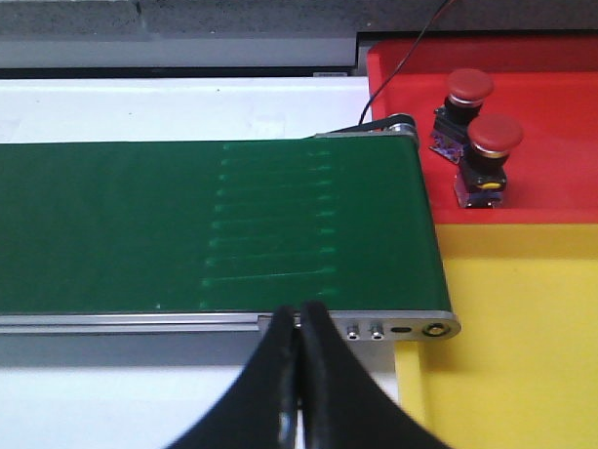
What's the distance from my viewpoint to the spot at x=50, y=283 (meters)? It's 0.294 meters away.
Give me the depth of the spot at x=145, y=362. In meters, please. Its depth is about 0.335 meters.
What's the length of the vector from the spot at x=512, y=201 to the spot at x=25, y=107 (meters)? Looks like 0.504 meters.
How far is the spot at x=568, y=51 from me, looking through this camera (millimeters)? 501 millimeters from the camera.
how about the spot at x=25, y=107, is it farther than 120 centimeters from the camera No
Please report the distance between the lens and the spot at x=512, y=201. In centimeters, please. The camera is 40.8 centimeters from the spot at x=512, y=201.
